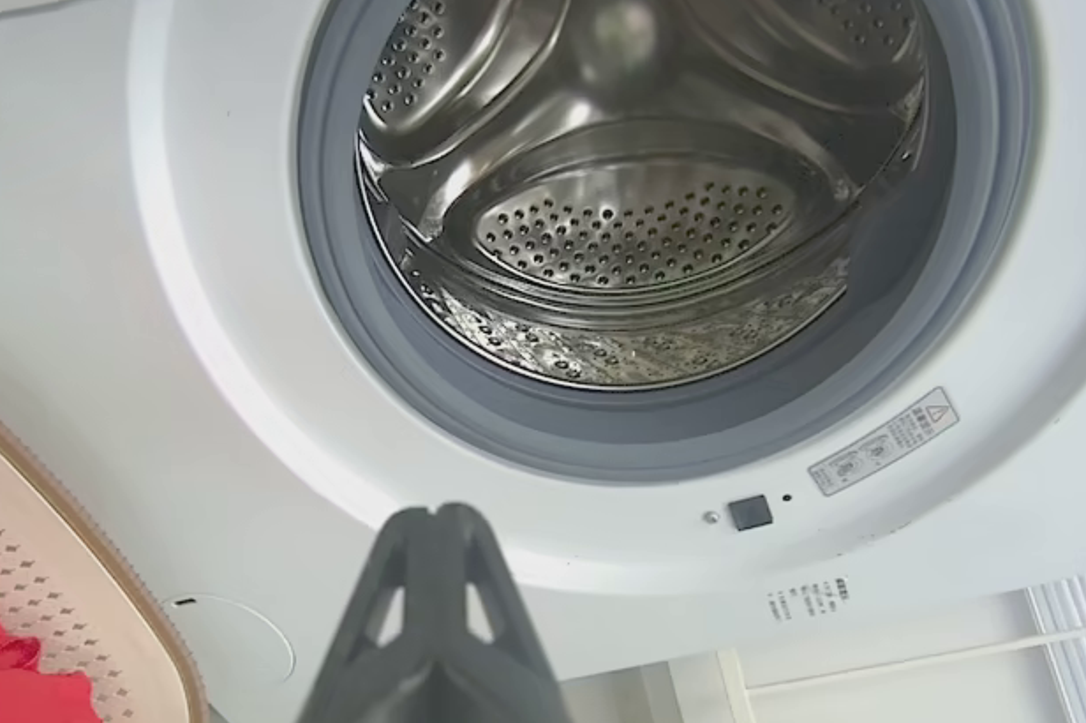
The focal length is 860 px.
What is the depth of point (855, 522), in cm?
51.2
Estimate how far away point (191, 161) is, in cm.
44.4
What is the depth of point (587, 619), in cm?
58.0
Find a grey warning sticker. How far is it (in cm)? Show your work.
Location: (926, 415)
Endpoints: (818, 485), (951, 402)
Size in the image = sqrt((951 - 818)^2 + (485 - 402)^2) = 157 px
Physical size: about 8.3 cm
Depth = focal length * physical size / size in the image = 860 * 8.3 / 157 = 45.5 cm
